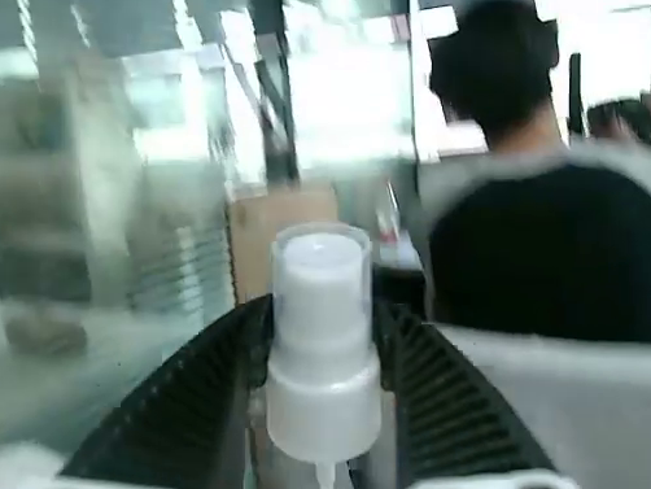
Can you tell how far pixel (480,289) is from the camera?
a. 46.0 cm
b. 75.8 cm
b

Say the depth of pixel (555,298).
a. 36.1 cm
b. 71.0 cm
b

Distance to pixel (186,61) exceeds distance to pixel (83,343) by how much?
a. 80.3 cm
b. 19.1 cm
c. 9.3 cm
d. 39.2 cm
b

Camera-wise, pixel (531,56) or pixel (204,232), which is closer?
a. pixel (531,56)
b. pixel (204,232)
a

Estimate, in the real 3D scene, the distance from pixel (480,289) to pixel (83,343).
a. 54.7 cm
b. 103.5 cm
a

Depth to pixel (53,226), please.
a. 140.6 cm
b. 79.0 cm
b

